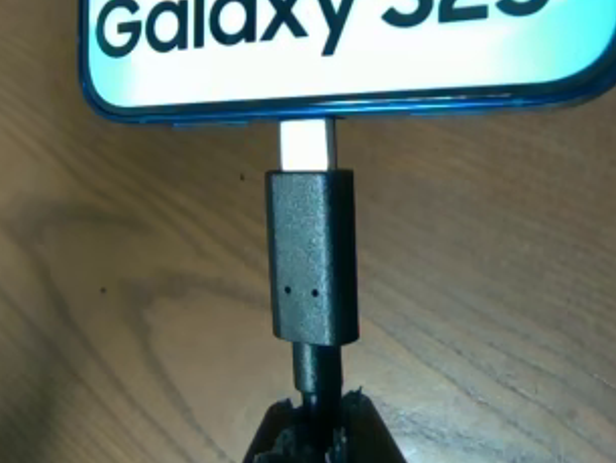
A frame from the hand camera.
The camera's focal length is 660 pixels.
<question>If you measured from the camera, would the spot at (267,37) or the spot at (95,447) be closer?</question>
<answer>The spot at (267,37)</answer>
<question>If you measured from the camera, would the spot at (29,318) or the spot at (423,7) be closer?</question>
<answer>The spot at (423,7)</answer>
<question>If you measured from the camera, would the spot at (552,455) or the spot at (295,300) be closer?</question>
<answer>The spot at (295,300)</answer>
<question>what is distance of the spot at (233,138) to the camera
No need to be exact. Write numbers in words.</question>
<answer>Thirty-one centimetres</answer>
